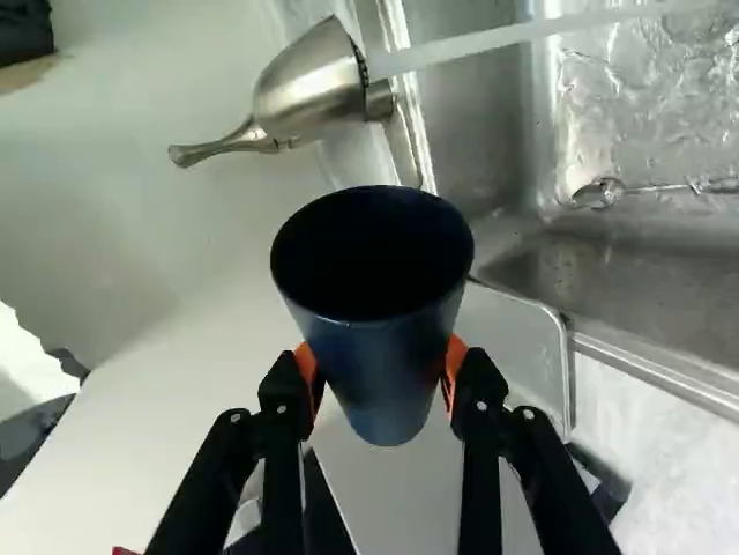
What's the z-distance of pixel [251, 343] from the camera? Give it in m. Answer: Estimated at 0.488 m.
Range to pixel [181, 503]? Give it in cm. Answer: That's 8.8 cm.
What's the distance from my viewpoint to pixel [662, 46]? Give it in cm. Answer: Maybe 29.0 cm.
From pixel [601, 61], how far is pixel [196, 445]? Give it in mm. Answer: 843 mm or so.
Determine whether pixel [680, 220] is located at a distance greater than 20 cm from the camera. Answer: Yes.
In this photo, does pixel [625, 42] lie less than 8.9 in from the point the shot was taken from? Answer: No.
